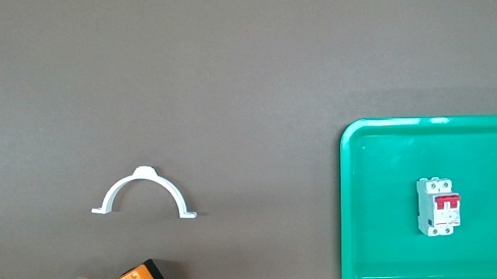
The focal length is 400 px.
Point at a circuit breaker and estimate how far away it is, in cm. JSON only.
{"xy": [438, 218], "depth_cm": 52.4}
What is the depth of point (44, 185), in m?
0.588
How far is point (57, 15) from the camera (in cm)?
55.8
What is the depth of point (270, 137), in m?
0.578
